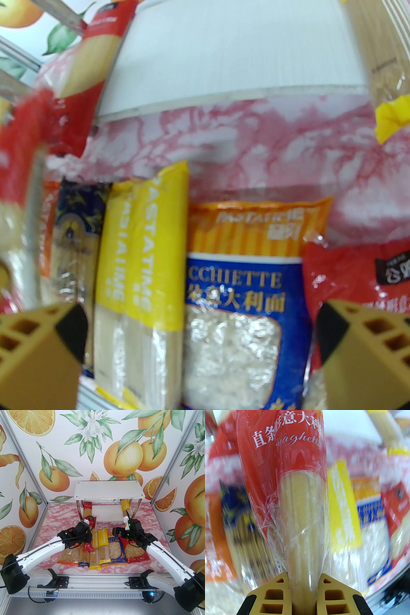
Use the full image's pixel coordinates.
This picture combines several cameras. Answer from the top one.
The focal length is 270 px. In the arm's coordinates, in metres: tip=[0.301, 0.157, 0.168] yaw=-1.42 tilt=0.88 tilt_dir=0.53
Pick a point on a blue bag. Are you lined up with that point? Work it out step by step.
Blue bag: at (242, 320)
Going straight down, the gripper lands at: (267, 300)
Error right in the image ≈ -0.022 m
Error up in the image ≈ -0.018 m
Image right, in the arm's axes = (cos(yaw), sin(yaw)) = (cos(-1.42), sin(-1.42)) = (0.150, -0.989)
Image up, in the arm's axes = (-sin(yaw), cos(yaw)) = (0.989, 0.150)
Move = error right × image right + error up × image up = -0.022 × (0.150, -0.989) + (-0.018) × (0.989, 0.150) = (-0.021, 0.019) m
Target = tip + move = (0.301, 0.157) + (-0.021, 0.019) = (0.280, 0.176) m
Length of the move = √((-0.021)² + 0.019²) = 0.028 m
Lined up (within 0.02 m)? 0.028 ≥ 0.02, so no
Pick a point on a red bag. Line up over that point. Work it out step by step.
Red bag: at (394, 260)
Going straight down, the gripper lands at: (267, 300)
Error right in the image ≈ 0.107 m
Error up in the image ≈ 0.018 m
Image right, in the arm's axes = (cos(yaw), sin(yaw)) = (cos(-1.42), sin(-1.42)) = (0.150, -0.989)
Image up, in the arm's axes = (-sin(yaw), cos(yaw)) = (0.989, 0.150)
Move = error right × image right + error up × image up = 0.107 × (0.150, -0.989) + 0.018 × (0.989, 0.150) = (0.034, -0.103) m
Target = tip + move = (0.301, 0.157) + (0.034, -0.103) = (0.335, 0.054) m
Length of the move = √(0.034² + (-0.103)²) = 0.108 m
Already lined up (within 0.02 m)? 0.108 ≥ 0.02, so no
